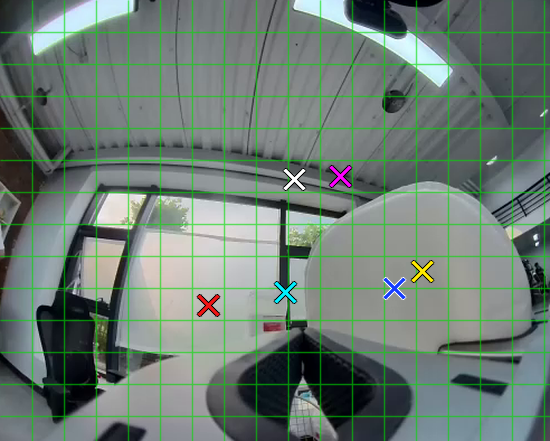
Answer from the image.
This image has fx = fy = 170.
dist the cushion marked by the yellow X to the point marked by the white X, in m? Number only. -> 1.92
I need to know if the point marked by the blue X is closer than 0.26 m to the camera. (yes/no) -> yes
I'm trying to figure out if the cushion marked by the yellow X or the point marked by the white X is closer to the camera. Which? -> cushion marked by the yellow X
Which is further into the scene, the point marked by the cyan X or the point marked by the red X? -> point marked by the red X
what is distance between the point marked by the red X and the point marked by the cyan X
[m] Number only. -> 0.86
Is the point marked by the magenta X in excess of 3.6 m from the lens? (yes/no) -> no
